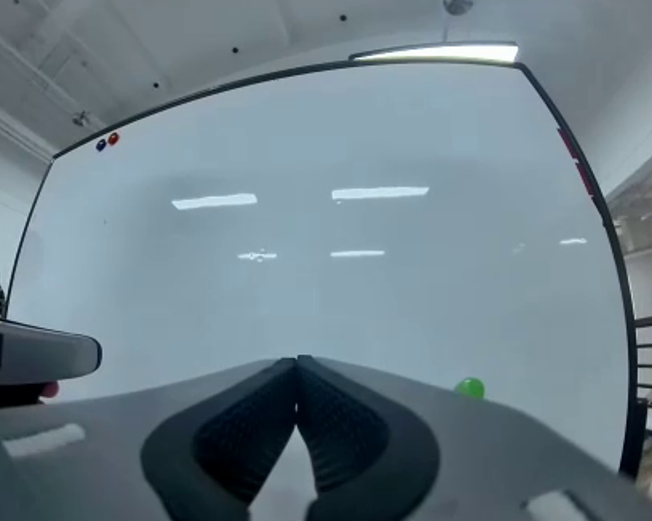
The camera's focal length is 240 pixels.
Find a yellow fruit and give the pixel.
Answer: Can't see any yellow fruit
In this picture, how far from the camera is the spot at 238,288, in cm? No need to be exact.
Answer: 25
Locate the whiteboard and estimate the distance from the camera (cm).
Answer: 328,277, 25 cm
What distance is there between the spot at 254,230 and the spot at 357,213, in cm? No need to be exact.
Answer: 12
